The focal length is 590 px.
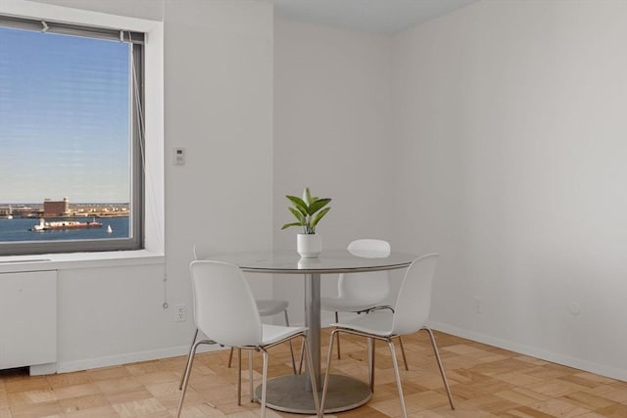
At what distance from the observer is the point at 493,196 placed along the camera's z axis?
4582mm

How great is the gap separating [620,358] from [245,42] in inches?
134

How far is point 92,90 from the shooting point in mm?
4465

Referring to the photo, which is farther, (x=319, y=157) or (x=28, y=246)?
(x=319, y=157)

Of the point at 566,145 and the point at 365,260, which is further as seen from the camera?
the point at 566,145

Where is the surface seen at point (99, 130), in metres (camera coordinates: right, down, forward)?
(-1.64, -0.60, 4.50)

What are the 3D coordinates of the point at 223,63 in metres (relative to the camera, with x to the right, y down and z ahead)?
(-0.68, -1.11, 4.46)

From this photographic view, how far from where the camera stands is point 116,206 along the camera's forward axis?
4570 mm

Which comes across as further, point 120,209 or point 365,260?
point 120,209

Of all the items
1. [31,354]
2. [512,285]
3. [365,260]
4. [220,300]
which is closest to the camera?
[220,300]

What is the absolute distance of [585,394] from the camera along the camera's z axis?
3406mm

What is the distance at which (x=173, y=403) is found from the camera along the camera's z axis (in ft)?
10.7

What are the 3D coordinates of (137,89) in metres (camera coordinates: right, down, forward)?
(-1.36, -0.92, 4.55)

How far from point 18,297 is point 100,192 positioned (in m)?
1.07

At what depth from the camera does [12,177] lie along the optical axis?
4.21m

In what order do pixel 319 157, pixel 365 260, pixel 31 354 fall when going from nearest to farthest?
pixel 365 260
pixel 31 354
pixel 319 157

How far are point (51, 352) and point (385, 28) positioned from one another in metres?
3.84

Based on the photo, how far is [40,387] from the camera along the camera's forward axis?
3584 millimetres

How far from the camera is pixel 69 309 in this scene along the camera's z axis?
3920mm

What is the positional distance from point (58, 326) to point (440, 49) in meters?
3.71

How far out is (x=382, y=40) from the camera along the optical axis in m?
5.61

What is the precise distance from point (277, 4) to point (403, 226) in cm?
227

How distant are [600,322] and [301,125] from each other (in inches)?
111
